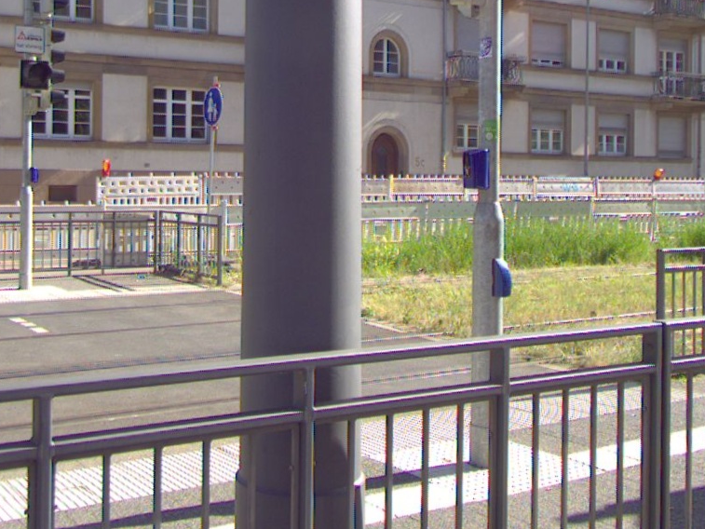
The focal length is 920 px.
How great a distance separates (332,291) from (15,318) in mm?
3964

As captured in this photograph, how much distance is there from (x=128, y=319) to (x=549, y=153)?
2805cm

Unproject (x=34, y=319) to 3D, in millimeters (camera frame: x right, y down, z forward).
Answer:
(-3192, 543, 9026)

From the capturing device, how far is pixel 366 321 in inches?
369

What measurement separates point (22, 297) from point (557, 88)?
28.1 meters

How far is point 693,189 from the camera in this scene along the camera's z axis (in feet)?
84.8

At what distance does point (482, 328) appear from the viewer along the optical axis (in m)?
9.14

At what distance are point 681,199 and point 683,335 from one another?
14443mm

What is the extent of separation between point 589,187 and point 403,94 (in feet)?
30.9

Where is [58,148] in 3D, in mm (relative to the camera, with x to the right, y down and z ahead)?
(-8100, -3033, 24372)

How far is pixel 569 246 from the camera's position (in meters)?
17.5

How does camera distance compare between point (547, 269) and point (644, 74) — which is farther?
point (644, 74)

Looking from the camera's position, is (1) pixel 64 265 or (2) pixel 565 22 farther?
(2) pixel 565 22

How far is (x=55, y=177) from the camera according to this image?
24719mm

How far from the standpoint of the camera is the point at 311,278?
507 inches

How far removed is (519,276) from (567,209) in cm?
649

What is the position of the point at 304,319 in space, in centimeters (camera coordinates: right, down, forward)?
(-51, 54, 944)

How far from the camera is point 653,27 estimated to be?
38377mm

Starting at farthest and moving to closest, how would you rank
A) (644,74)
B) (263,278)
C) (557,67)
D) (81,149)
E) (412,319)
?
1. (644,74)
2. (557,67)
3. (81,149)
4. (263,278)
5. (412,319)

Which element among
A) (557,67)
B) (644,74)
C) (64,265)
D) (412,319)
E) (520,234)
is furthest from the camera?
(644,74)

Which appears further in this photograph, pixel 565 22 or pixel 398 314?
pixel 565 22

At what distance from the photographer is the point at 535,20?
34.7 meters

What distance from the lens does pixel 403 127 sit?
31.3 meters
